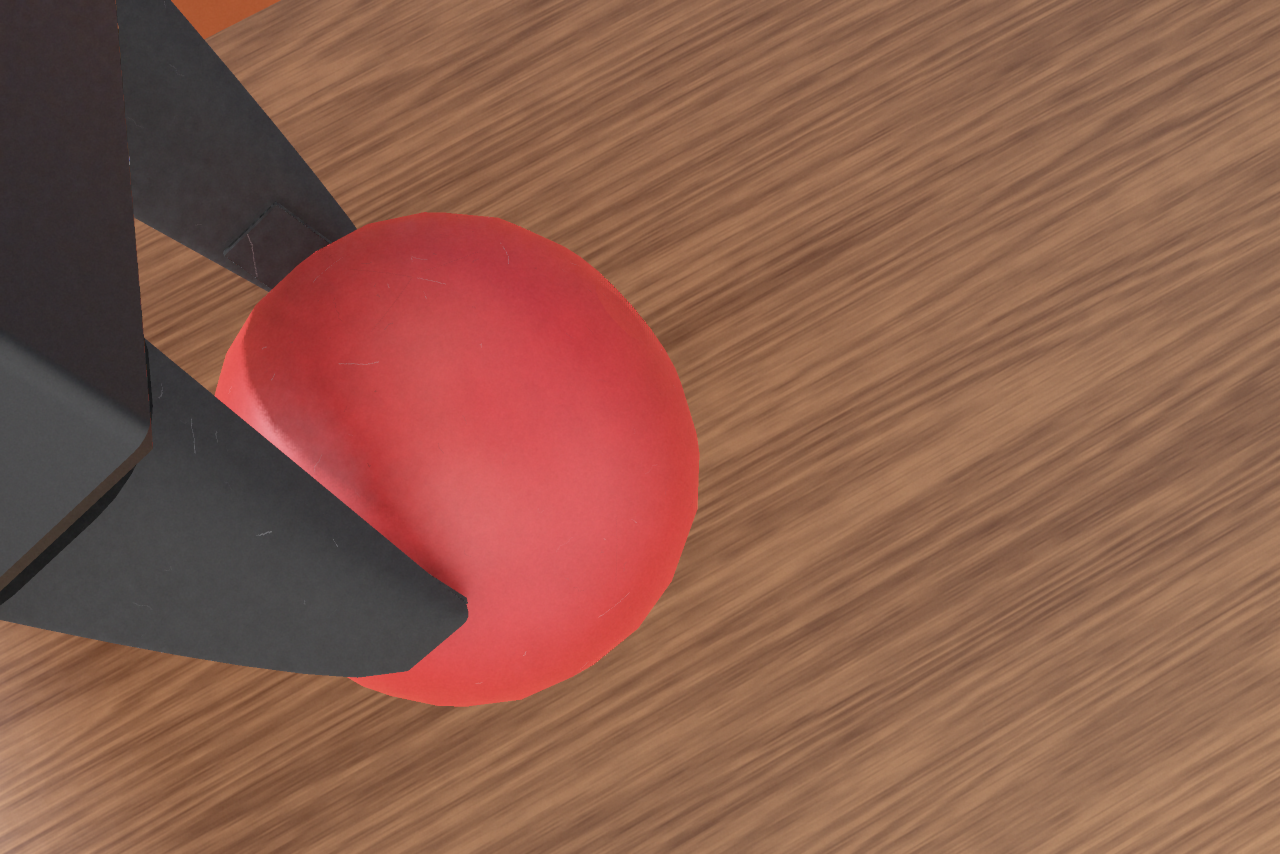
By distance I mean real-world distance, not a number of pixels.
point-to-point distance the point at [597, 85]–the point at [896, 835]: 47 centimetres
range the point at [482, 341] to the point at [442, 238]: 2 centimetres
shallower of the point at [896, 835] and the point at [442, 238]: the point at [442, 238]
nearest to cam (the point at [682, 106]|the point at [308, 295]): the point at [308, 295]
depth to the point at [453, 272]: 31 centimetres
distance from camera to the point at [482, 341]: 30 centimetres
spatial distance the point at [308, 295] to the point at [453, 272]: 2 centimetres
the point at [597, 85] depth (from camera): 130 centimetres
